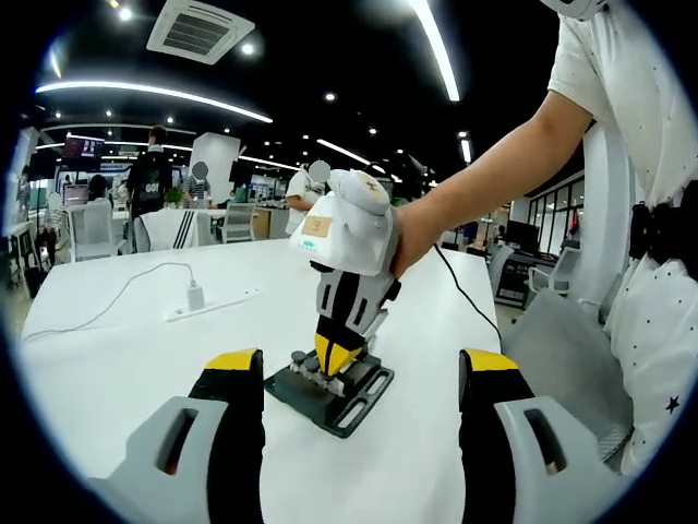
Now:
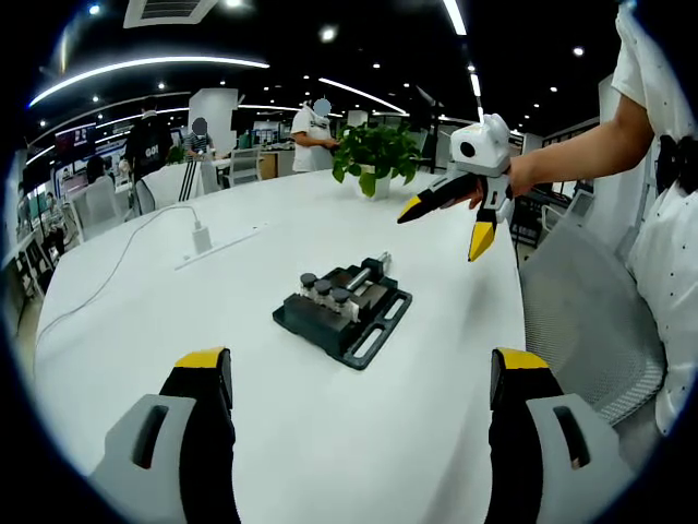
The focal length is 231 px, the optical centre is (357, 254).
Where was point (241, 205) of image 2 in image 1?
[234, 266]
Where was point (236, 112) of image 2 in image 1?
[236, 164]
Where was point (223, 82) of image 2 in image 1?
[227, 130]
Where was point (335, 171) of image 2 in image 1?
hidden
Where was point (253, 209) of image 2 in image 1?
[245, 271]
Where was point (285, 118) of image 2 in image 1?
[281, 175]
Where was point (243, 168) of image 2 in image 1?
[237, 222]
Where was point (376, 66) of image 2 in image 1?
[373, 131]
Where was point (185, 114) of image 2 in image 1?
[188, 154]
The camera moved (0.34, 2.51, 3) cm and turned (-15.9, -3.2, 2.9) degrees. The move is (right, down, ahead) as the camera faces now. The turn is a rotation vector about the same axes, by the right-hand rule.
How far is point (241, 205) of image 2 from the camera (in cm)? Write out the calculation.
In image 1: (234, 266)
Lens distortion: too large to triangulate
Estimated depth ≈ 73.0 cm
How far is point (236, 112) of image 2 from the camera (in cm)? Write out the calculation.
In image 1: (236, 164)
Lens distortion: too large to triangulate
Estimated depth ≈ 315.8 cm
